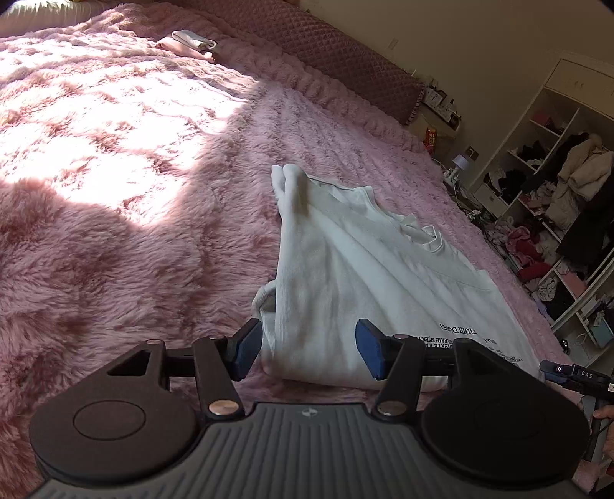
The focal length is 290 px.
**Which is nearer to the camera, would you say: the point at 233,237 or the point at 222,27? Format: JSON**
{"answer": "point at 233,237"}

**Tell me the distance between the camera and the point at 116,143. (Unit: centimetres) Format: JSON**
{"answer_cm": 23}

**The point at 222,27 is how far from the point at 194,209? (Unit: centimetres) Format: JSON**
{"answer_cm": 181}

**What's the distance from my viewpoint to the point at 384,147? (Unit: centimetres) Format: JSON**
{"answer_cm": 125}

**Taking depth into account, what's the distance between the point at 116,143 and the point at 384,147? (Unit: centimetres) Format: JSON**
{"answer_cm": 122}

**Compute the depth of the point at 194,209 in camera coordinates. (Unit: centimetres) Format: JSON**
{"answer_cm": 23}

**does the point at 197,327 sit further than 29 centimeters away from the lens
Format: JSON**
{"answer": false}

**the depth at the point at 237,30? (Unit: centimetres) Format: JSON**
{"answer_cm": 137}

